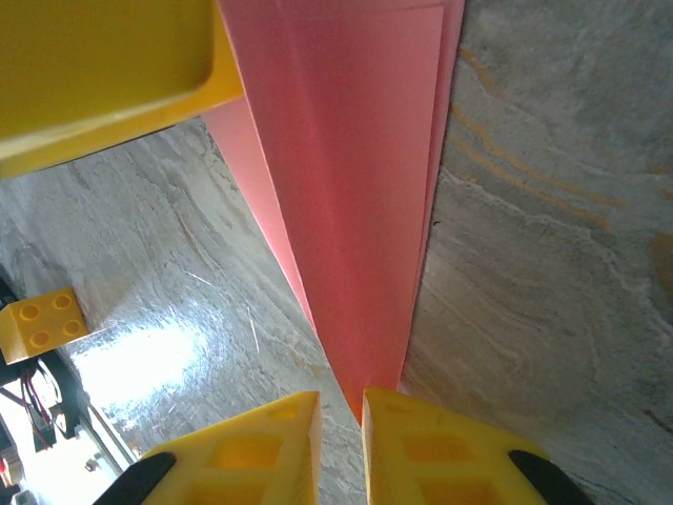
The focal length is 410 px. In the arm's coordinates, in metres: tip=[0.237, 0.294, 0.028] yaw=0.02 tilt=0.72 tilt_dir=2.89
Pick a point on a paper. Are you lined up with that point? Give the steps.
Paper: at (358, 158)
Spot straight below the gripper: (374, 383)
Offset right in the image: about -0.002 m
Offset up in the image: about 0.055 m
Image right, in the arm's axes = (cos(yaw), sin(yaw)) = (cos(0.02), sin(0.02)) = (1.000, 0.020)
Image up, in the arm's axes = (-sin(yaw), cos(yaw)) = (-0.020, 1.000)
Move = offset right * image right + offset up * image up = -0.002 * (1.000, 0.020) + 0.055 * (-0.020, 1.000) = (-0.003, 0.055) m
Goal = tip + move = (0.237, 0.294) + (-0.003, 0.055) = (0.234, 0.349) m
Distance to move = sqrt((-0.003)^2 + 0.055^2) = 0.055 m
Lined up (within 0.02 m)? 0.055 >= 0.02, so no
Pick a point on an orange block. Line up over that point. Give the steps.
Orange block: at (42, 321)
Spot straight below the gripper: (374, 383)
Offset right in the image: about -0.215 m
Offset up in the image: about -0.037 m, ignoring height (the point only appears above the landing spot because of the viewpoint)
Image right, in the arm's axes = (cos(yaw), sin(yaw)) = (cos(0.02), sin(0.02)) = (1.000, 0.020)
Image up, in the arm's axes = (-sin(yaw), cos(yaw)) = (-0.020, 1.000)
Move = offset right * image right + offset up * image up = -0.215 * (1.000, 0.020) + (-0.037) * (-0.020, 1.000) = (-0.214, -0.041) m
Goal = tip + move = (0.237, 0.294) + (-0.214, -0.041) = (0.023, 0.253) m
Distance to move = sqrt((-0.214)^2 + (-0.041)^2) = 0.218 m
Lined up to begin with (within 0.02 m)? 0.218 >= 0.02, so no
